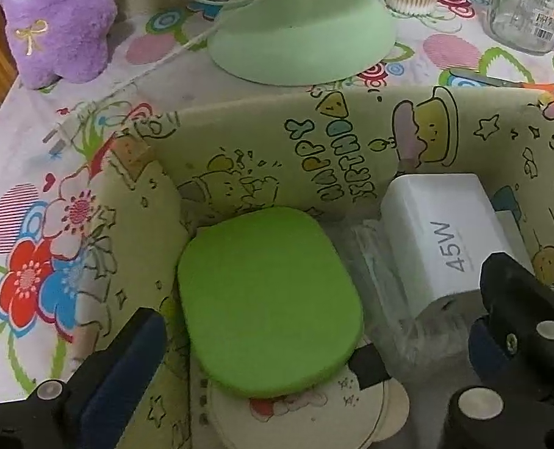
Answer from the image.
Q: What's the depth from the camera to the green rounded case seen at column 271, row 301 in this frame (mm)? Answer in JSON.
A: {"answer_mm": 155}
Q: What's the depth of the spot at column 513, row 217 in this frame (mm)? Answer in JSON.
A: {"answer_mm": 163}
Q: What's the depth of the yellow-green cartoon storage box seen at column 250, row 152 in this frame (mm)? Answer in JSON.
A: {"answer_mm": 156}
